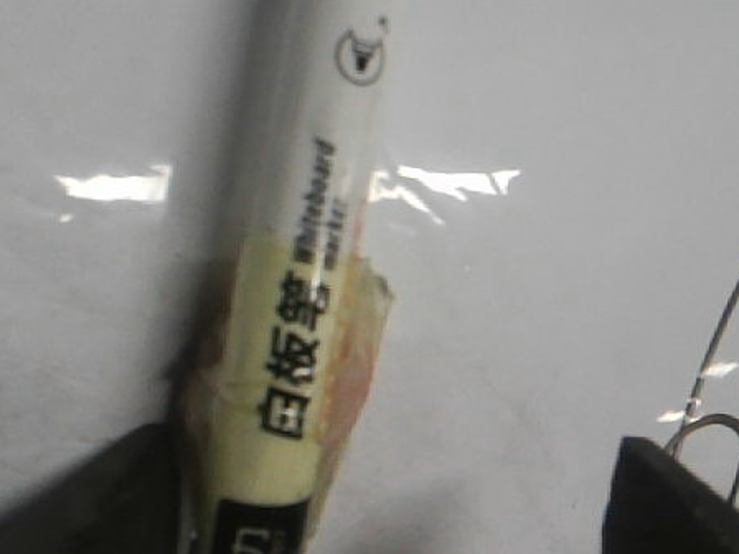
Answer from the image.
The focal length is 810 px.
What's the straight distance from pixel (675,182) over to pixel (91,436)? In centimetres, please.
Best guess: 12.3 cm.

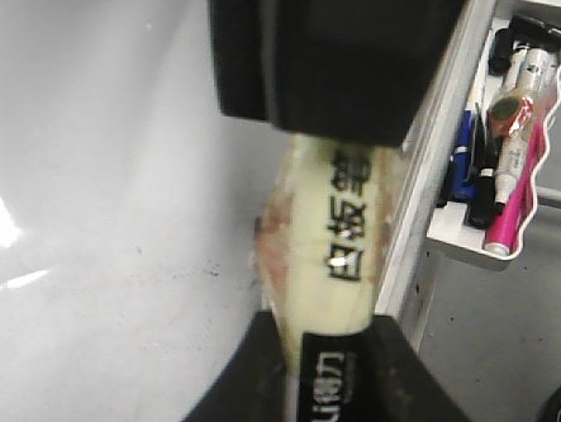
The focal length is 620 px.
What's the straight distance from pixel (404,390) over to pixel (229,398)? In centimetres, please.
Best guess: 2.4 cm.

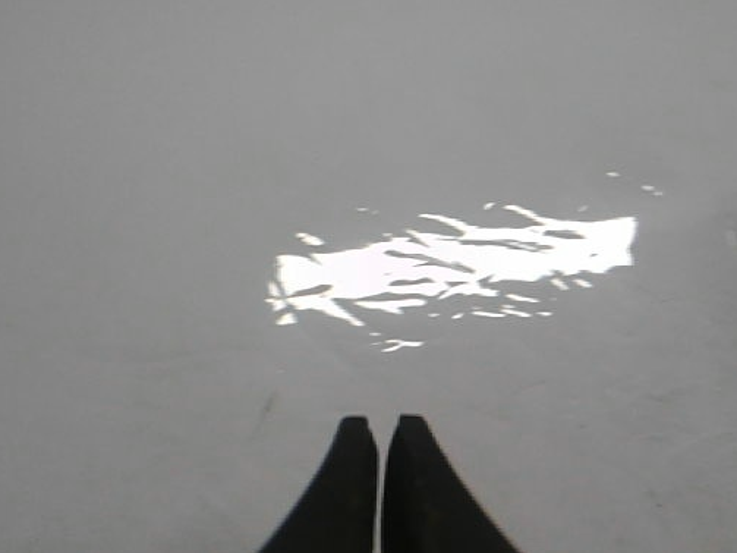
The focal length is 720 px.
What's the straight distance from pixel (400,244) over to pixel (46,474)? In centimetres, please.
Best guess: 13.6 cm.

